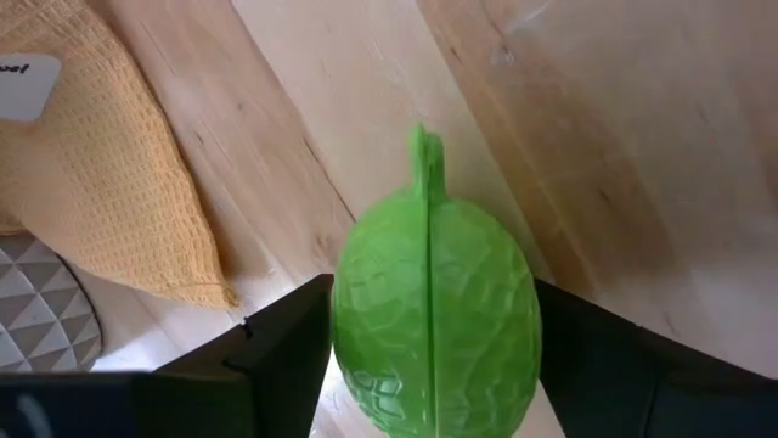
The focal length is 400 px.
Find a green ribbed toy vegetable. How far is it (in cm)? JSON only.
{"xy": [435, 314], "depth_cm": 7.3}
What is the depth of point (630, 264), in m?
0.097
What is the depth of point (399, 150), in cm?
10.6
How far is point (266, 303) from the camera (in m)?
0.152
